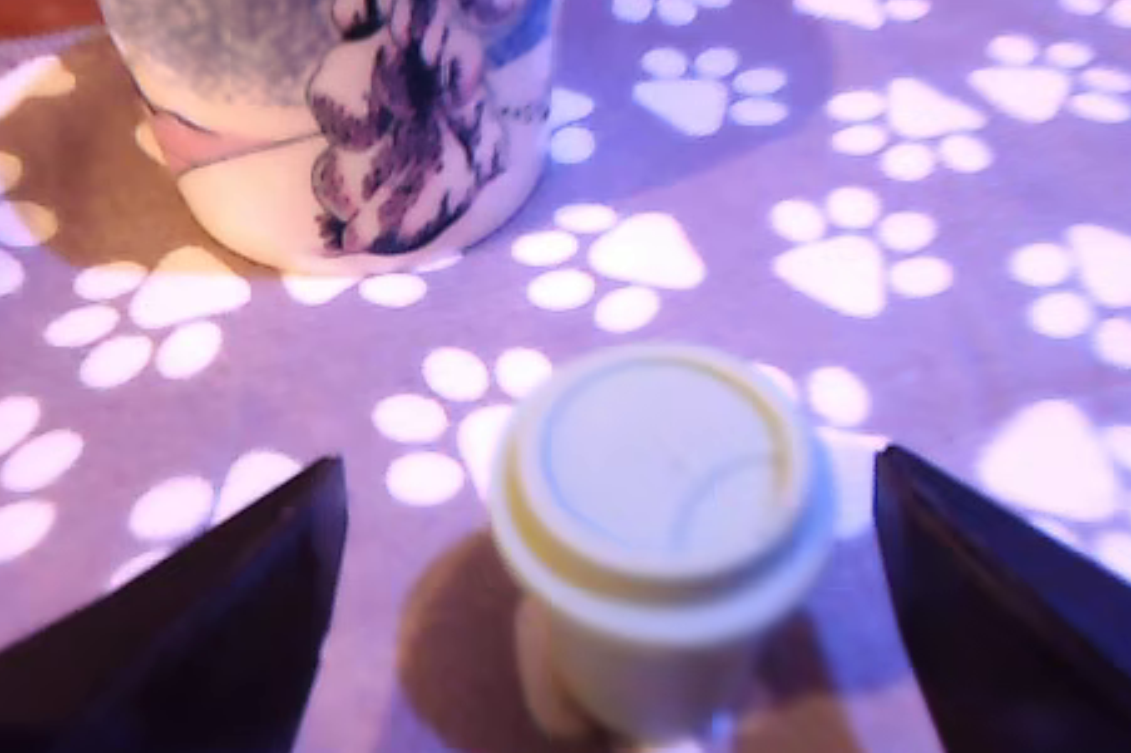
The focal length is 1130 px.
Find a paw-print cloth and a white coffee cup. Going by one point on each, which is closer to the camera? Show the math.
Paw-print cloth: pixel (984, 156), depth ≈ 22.0 cm
White coffee cup: pixel (660, 488), depth ≈ 11.2 cm
Compare the depths: 11.2 < 22.0
Closer: white coffee cup
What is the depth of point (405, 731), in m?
0.136
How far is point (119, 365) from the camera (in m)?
0.180
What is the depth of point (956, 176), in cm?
21.5
